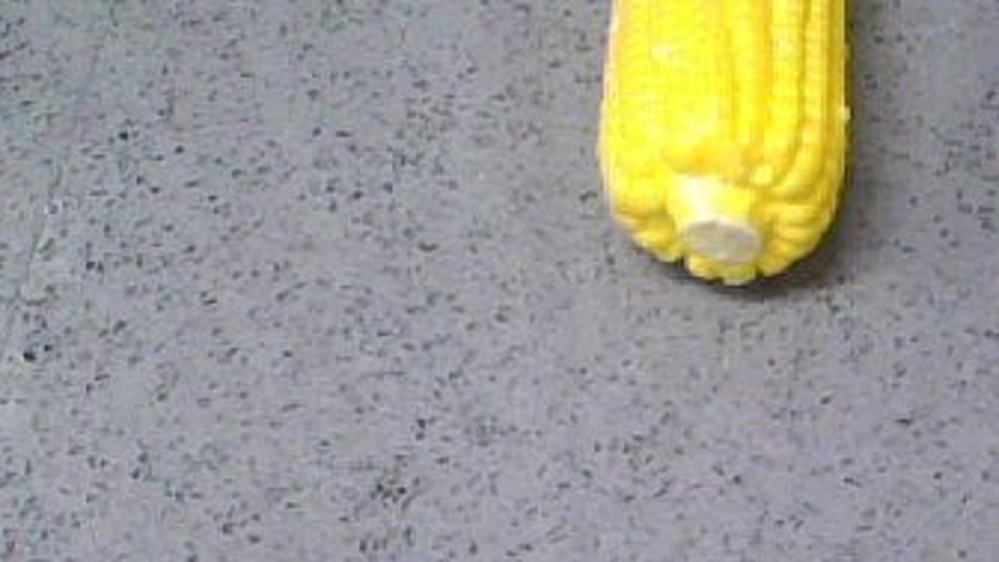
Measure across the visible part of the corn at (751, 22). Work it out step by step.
True span ~ 4.8 cm
Edge pixels: (613, 22), (842, 22)
Span in pixels = 842 - 613 = 229 px
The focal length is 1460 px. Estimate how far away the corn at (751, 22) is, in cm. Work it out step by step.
Distance from the camera = focal length * true span / span in pixels = 1460 * 4.8 / 229 = 30.6 cm
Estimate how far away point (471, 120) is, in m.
0.34
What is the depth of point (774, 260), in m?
0.30
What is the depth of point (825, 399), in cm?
30.1
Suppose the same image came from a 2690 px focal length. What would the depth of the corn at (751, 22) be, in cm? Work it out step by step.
Distance from the camera = focal length * true span / span in pixels = 2690 * 4.8 / 229 = 56.4 cm
